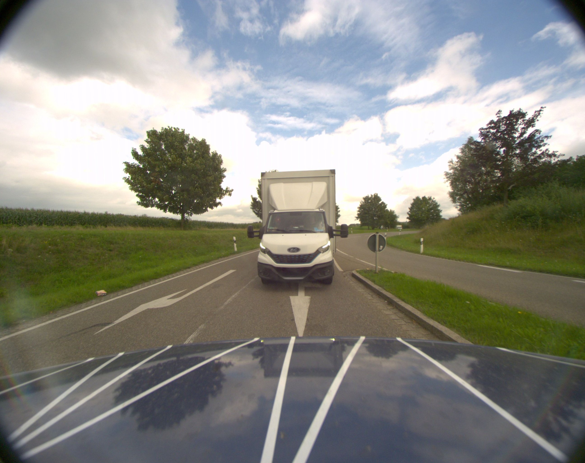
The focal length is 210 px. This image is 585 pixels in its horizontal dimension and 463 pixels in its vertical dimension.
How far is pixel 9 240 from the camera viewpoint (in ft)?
21.8

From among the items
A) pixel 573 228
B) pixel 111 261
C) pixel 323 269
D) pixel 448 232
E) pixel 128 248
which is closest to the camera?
pixel 323 269

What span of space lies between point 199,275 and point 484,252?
1707cm

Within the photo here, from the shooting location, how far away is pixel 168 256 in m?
10.6

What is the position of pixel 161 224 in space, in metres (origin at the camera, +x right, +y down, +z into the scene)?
(-19.65, -1.40, 30.67)

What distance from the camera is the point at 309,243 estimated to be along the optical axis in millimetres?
5554

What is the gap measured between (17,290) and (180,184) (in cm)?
1632

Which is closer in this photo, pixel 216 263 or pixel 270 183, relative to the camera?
pixel 270 183

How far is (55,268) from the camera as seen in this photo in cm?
665

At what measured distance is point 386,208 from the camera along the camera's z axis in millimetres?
60320

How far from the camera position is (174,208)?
838 inches

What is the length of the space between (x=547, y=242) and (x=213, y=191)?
25.3 meters

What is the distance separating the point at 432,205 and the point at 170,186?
73599 mm

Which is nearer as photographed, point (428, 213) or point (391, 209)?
point (428, 213)

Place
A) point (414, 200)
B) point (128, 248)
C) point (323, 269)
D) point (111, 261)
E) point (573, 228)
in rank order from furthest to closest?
point (414, 200)
point (573, 228)
point (128, 248)
point (111, 261)
point (323, 269)

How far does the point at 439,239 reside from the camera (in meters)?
19.0

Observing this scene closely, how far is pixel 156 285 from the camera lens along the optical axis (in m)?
6.39

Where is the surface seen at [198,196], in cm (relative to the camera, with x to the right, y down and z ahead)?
(-936, -367, 2026)

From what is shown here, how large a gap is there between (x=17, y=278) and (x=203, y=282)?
485 cm

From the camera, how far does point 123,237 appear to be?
32.8ft

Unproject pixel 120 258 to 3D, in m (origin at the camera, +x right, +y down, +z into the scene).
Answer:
(-7.24, 1.05, 8.61)

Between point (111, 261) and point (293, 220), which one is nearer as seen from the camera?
point (293, 220)

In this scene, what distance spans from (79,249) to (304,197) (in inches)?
347
